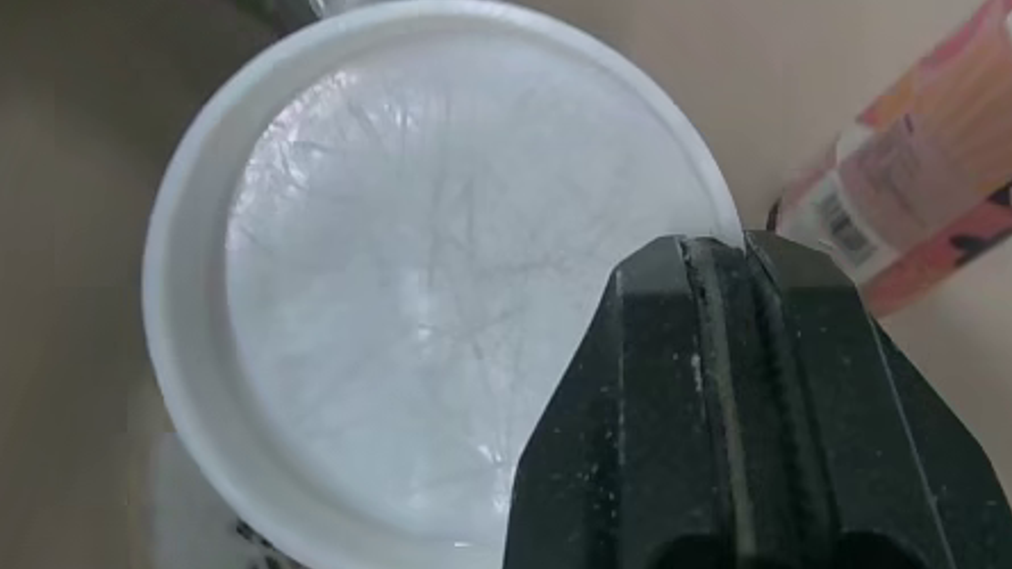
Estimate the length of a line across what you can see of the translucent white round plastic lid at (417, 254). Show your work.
Physical span ≈ 6.8 cm
Endpoints: (240, 514), (571, 29)
Span in pixels = √((571 − 240)² + (514 − 29)²) = 587 px
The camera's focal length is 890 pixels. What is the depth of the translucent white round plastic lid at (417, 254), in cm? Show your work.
Depth = focal length × physical span / span in pixels = 890 × 6.8 / 587 = 10.3 cm
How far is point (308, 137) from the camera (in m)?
0.109
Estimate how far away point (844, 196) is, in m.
0.320
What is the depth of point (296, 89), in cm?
10.8
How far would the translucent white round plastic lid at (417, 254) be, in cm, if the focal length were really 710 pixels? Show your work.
Depth = focal length × physical span / span in pixels = 710 × 6.8 / 587 = 8.2 cm
